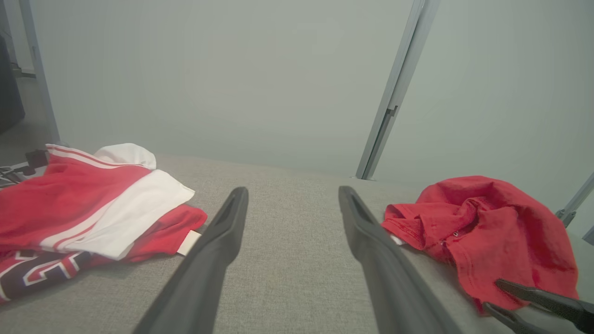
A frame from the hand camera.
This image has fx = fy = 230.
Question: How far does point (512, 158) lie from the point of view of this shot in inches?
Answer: 33.4

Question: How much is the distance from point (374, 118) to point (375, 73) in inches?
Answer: 5.3

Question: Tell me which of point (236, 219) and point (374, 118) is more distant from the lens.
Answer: point (374, 118)

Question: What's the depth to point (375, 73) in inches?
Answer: 26.6

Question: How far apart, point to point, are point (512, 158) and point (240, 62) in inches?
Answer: 40.7

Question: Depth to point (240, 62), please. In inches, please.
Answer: 24.7

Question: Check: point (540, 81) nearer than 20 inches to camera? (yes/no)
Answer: no

